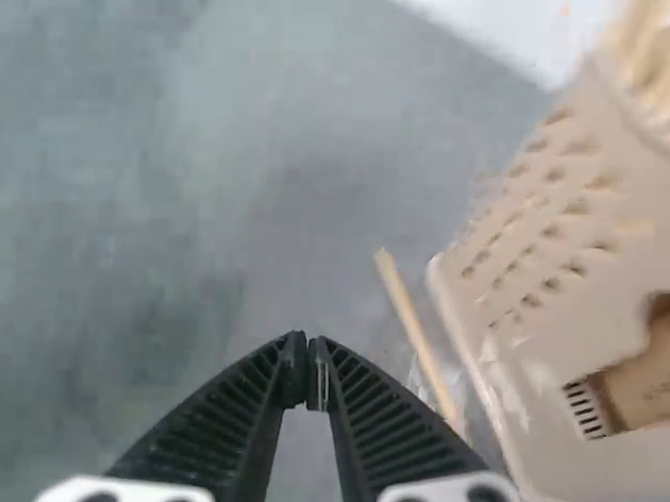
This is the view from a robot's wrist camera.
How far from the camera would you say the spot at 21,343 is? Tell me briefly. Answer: About 0.203 m from the camera.
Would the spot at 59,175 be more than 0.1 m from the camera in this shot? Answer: Yes.
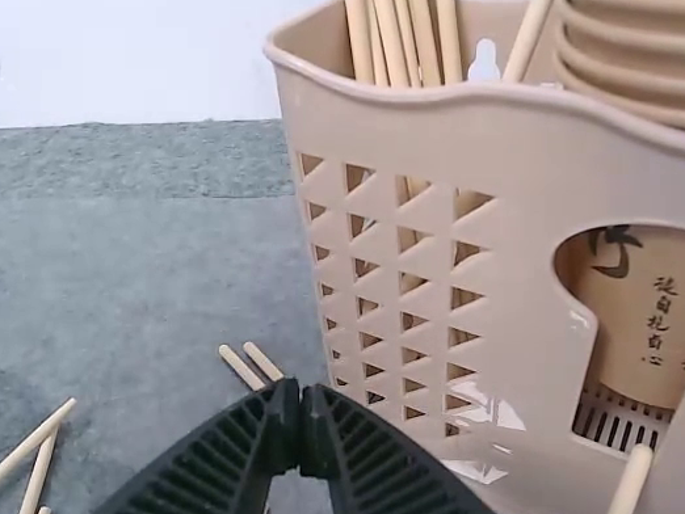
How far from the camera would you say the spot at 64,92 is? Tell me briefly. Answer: About 0.504 m from the camera.
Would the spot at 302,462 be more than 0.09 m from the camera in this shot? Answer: Yes.
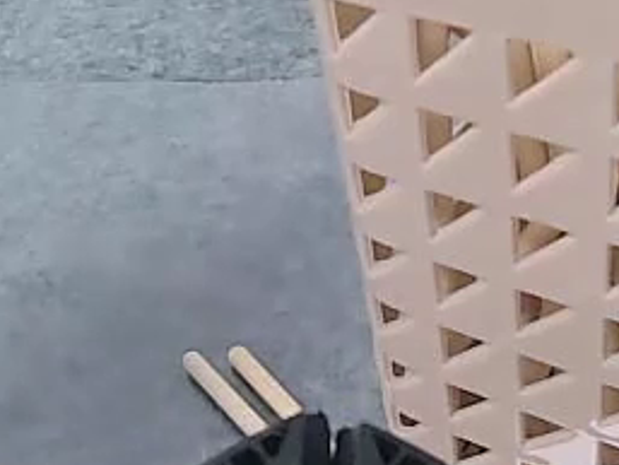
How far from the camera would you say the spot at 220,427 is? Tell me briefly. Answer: About 0.281 m from the camera.
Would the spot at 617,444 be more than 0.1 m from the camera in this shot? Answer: Yes.
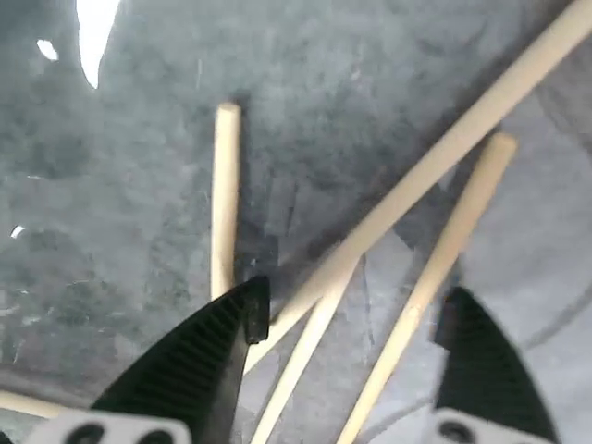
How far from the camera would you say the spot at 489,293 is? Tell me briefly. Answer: About 0.129 m from the camera.
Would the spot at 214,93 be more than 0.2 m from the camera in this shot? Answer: No.
